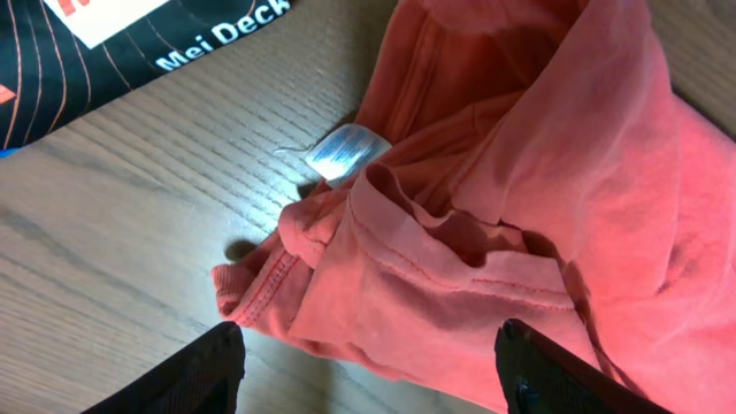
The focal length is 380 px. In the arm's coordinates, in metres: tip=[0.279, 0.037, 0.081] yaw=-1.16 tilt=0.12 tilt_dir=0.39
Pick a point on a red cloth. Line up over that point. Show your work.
Red cloth: pixel (541, 212)
Where the gripper would land: (367, 271)
Error right in the picture ~ 0.065 m
Error up in the picture ~ 0.016 m
Picture right, in the arm's axes = (cos(yaw), sin(yaw)) = (cos(-1.16), sin(-1.16)) = (0.399, -0.917)
Picture up, in the arm's axes = (-sin(yaw), cos(yaw)) = (0.917, 0.399)
Move = error right * picture right + error up * picture up = 0.065 * (0.399, -0.917) + 0.016 * (0.917, 0.399) = (0.041, -0.053) m
Goal = tip + move = (0.279, 0.037) + (0.041, -0.053) = (0.320, -0.016) m
Length of the move = sqrt(0.041**2 + (-0.053)**2) = 0.067 m
Lined up already (within 0.02 m)? 0.067 >= 0.02, so no
